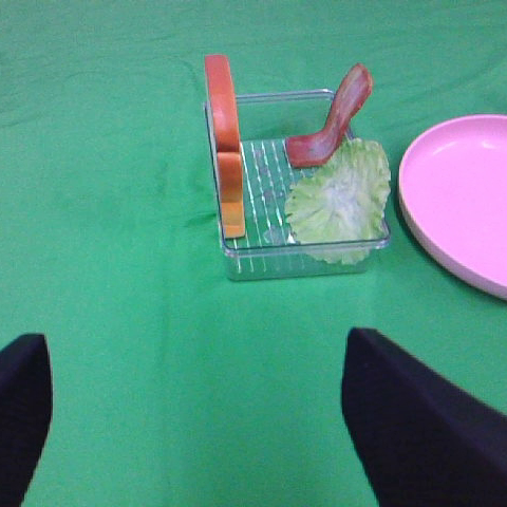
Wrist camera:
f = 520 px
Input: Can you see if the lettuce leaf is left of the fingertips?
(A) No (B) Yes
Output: A
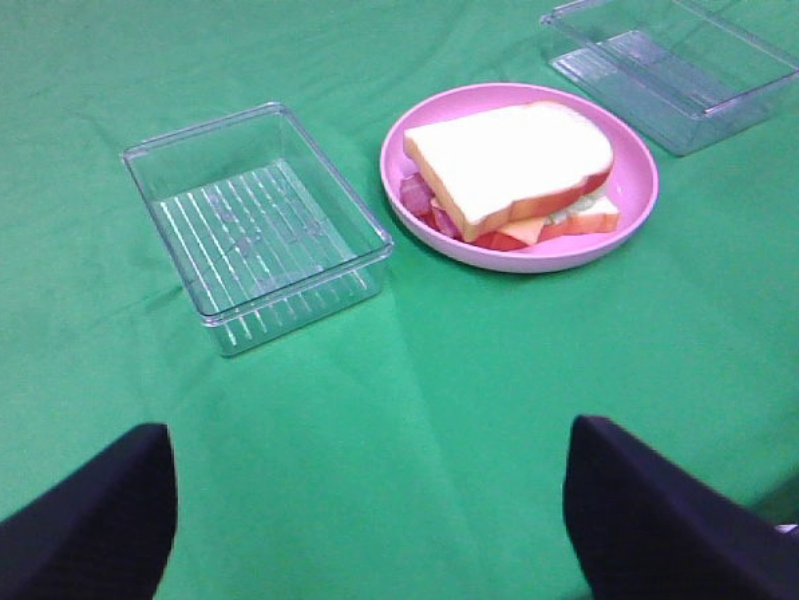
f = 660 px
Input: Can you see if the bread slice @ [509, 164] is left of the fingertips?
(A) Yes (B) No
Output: B
